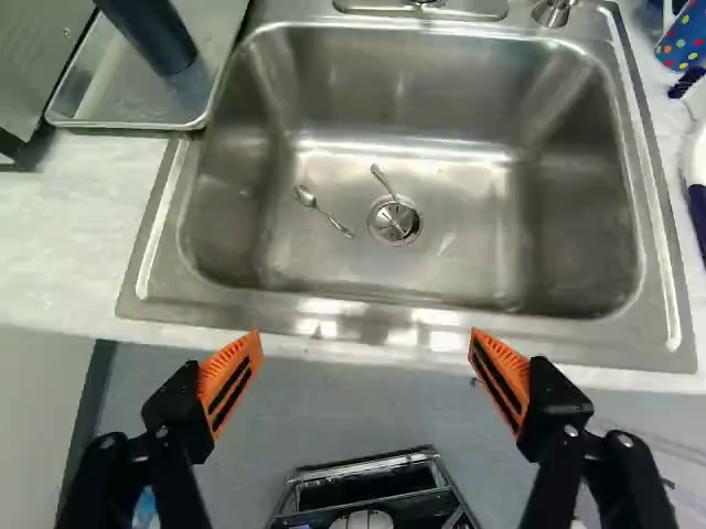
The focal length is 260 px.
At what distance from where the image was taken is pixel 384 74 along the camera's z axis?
42.4 cm

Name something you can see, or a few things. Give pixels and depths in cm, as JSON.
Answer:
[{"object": "cup", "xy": [152, 35], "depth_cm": 30.1}, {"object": "tray", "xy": [116, 97], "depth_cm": 34.8}]

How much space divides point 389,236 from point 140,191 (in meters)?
0.386

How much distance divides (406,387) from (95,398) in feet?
4.074

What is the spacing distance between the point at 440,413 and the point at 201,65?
1189 mm

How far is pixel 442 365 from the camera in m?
0.277

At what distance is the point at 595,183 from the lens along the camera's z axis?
36.0 cm

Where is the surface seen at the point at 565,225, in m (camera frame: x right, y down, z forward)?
(0.312, -0.074, 0.401)

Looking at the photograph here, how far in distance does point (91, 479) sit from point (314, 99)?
54.8 centimetres

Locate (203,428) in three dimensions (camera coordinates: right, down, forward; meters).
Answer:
(-0.071, 0.070, 0.117)

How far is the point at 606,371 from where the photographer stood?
26.6 centimetres

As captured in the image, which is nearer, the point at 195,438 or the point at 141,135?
the point at 195,438

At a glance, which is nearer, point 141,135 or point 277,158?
point 141,135

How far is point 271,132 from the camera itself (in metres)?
0.481

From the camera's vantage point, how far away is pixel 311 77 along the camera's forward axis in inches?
17.29

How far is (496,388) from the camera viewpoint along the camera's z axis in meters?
0.144

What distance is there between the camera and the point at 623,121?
333mm

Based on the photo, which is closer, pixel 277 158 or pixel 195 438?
pixel 195 438
